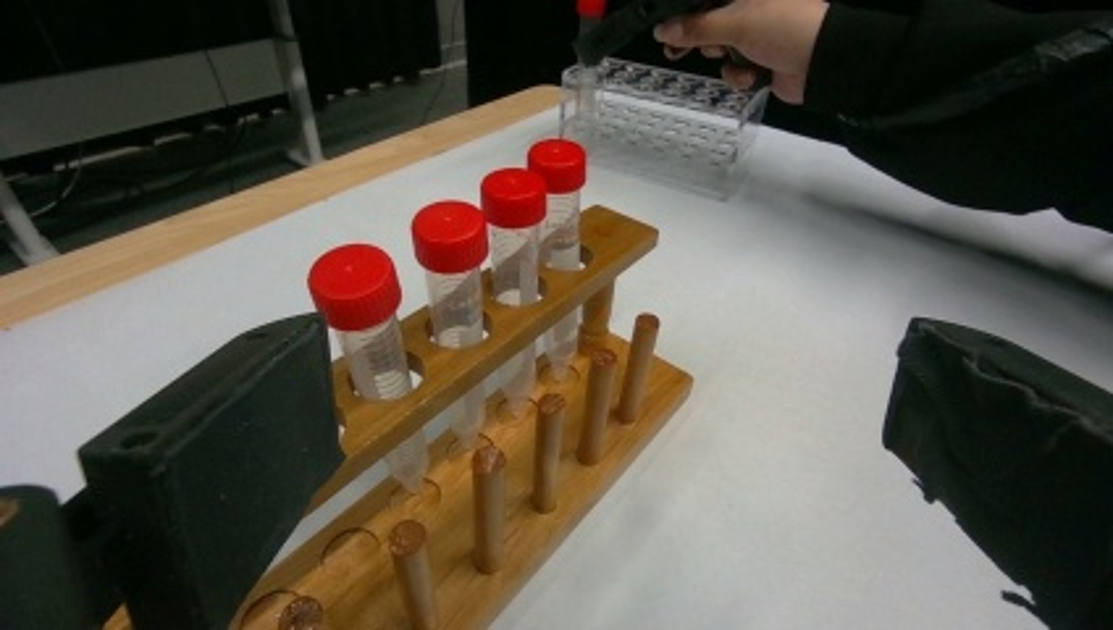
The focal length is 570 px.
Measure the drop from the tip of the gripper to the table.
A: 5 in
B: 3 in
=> A
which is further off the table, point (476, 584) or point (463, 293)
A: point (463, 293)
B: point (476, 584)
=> A
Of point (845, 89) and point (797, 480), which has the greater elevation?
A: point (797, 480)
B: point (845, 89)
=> B
